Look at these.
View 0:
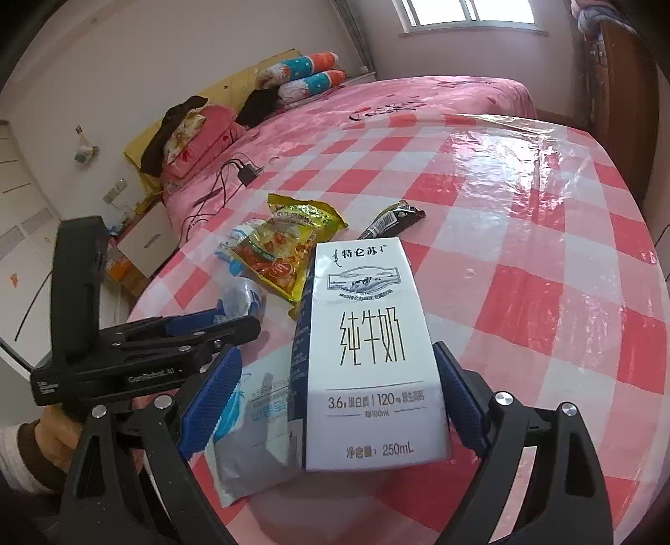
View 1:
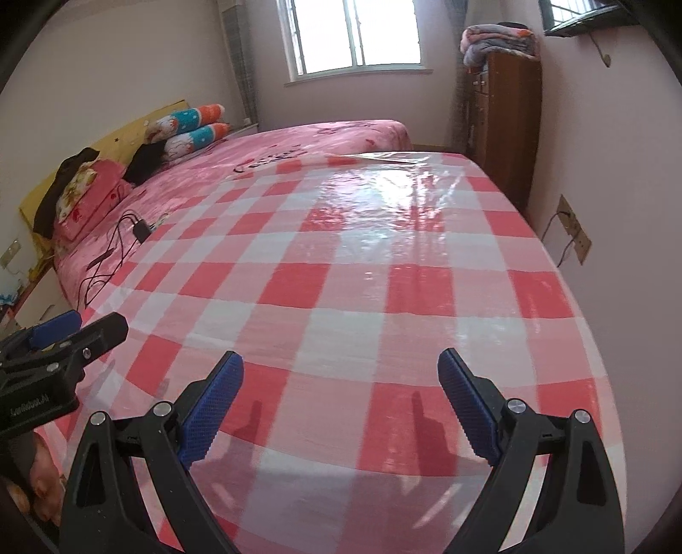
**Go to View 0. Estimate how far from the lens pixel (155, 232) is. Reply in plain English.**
160.2cm.

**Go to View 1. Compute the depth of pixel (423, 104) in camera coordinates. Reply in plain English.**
I'd say 195.4cm.

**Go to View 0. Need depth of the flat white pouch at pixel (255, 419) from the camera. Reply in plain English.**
About 12.7cm from the camera.

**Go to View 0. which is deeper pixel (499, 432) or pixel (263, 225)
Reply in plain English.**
Farther: pixel (263, 225)

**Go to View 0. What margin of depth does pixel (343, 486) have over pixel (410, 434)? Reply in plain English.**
3.1cm behind.

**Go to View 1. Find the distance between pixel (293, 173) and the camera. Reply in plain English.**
About 47.3cm.

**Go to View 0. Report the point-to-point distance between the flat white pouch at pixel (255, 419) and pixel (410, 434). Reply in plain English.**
I get 9.3cm.

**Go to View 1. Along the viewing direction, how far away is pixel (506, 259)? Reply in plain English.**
Estimated at 21.7cm.

